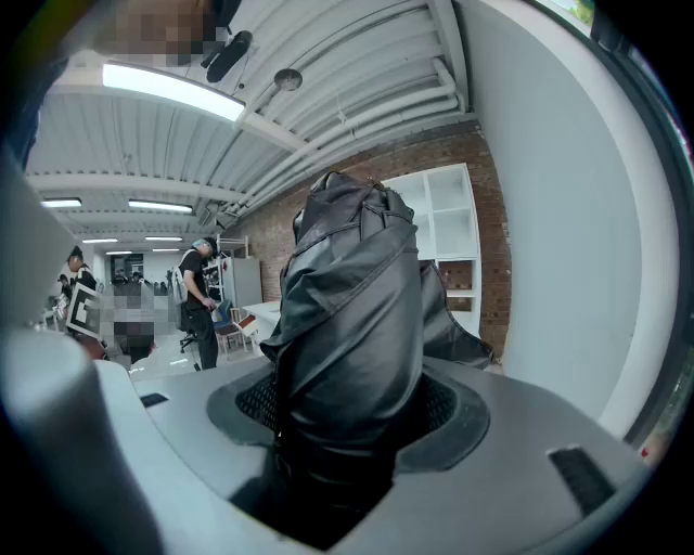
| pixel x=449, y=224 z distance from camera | 113.9 centimetres |
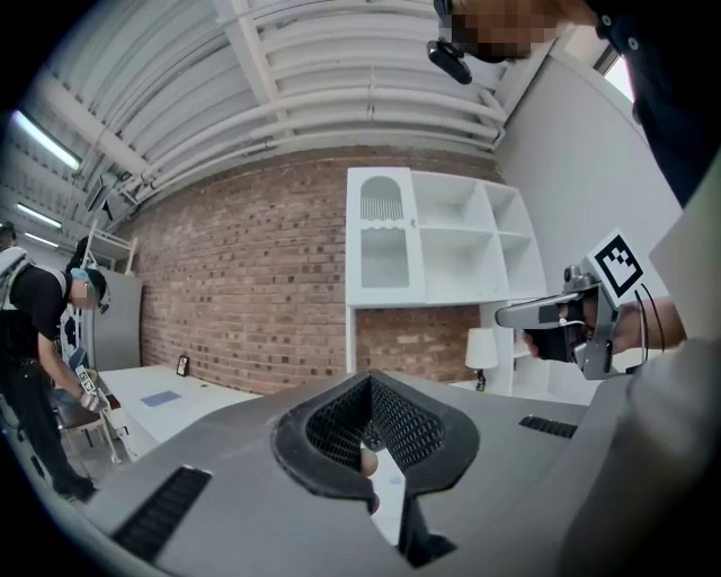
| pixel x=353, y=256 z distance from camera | 64.4 centimetres |
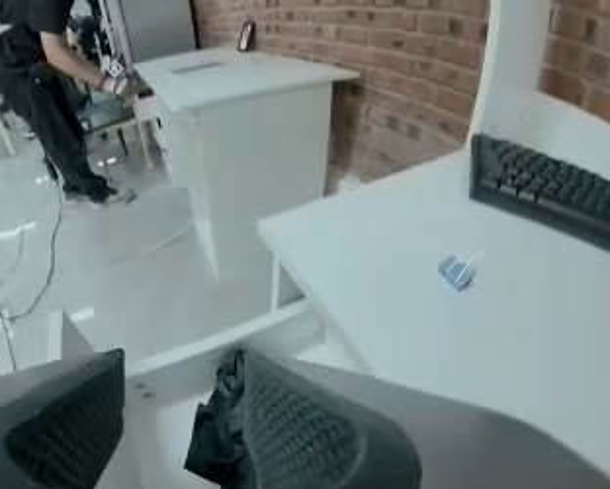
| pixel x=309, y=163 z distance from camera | 103.0 centimetres |
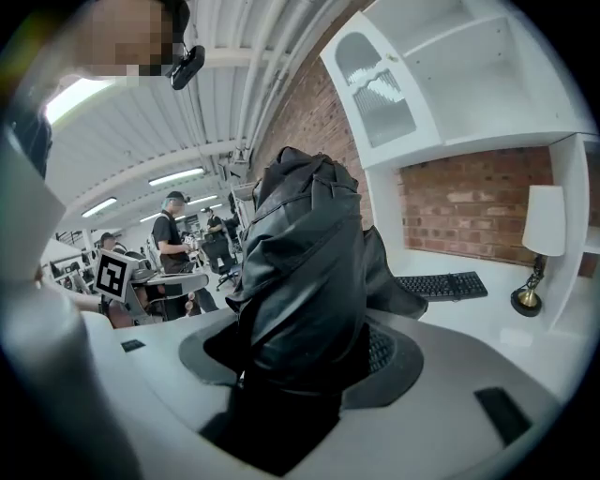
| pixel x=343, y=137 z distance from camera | 84.4 centimetres |
